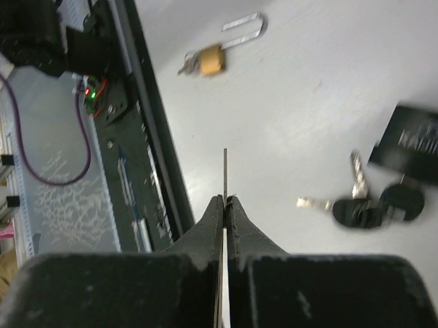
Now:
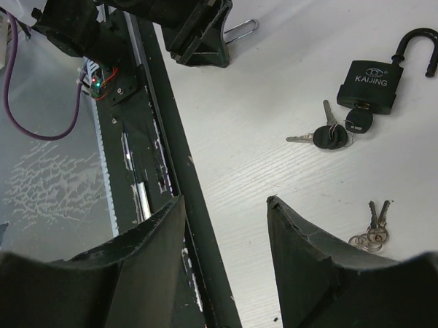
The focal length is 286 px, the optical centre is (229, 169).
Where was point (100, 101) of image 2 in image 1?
[96, 118]
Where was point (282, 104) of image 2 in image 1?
[293, 149]
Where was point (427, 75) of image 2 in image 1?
out of view
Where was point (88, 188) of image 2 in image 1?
[96, 215]
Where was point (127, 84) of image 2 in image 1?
[118, 101]
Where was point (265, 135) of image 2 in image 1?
[271, 190]
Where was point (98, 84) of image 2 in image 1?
[92, 95]
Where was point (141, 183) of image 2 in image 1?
[142, 219]
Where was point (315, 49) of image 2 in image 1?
[342, 66]
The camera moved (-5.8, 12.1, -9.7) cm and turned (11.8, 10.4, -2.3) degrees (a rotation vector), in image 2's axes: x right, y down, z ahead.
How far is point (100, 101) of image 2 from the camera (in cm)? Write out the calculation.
In image 1: (96, 118)
Lens distortion: small
Corrected for the turn = (96, 118) rotated by (-11.8, -10.4, 2.3) degrees = (31, 168)
Shift in x = 31 - 100 = -69 px
Pixels from centre = 31 - 229 = -198 px
Depth = (focal length * move right - pixels from centre * move ahead) / shift = (286 * (-5.8) - (-198) * (-9.7)) / (-69) = (-1658.8 - 1920.6) / (-69) = -3579.4 / (-69) = 51.9 cm
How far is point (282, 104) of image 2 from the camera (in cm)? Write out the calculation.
In image 1: (293, 149)
Lens distortion: small
Corrected for the turn = (293, 149) rotated by (-11.8, -10.4, 2.3) degrees = (240, 210)
Shift in y = 210 - 104 = 106 px
Pixels from centre = 210 - 169 = 41 px
Depth = (focal length * move down - pixels from centre * move ahead) / shift = (286 * 12.1 - 41 * (-9.7)) / 106 = (3460.6 - (-397.7)) / 106 = 3858.3 / 106 = 36.4 cm
